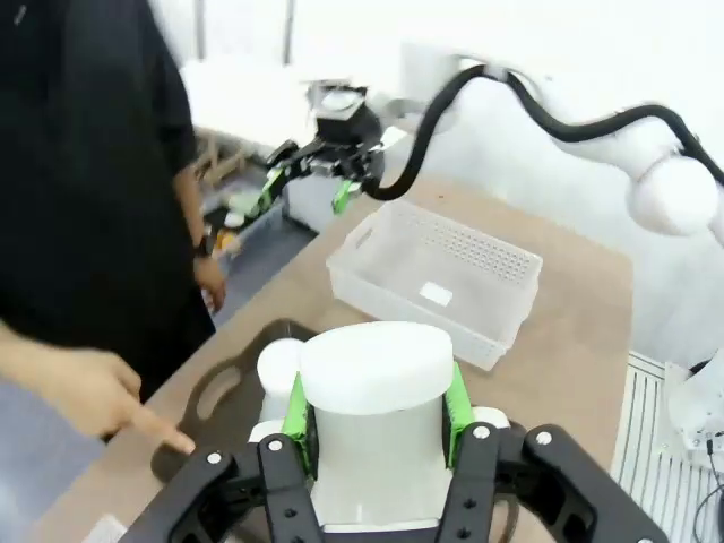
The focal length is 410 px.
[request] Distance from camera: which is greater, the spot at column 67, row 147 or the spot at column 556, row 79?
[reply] spot at column 556, row 79
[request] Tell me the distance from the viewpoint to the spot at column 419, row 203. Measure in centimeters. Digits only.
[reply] 84.2
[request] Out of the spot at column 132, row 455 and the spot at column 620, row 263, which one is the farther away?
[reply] spot at column 620, row 263
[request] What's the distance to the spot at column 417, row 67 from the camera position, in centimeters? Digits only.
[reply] 50.7
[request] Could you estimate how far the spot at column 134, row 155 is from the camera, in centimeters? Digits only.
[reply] 45.6
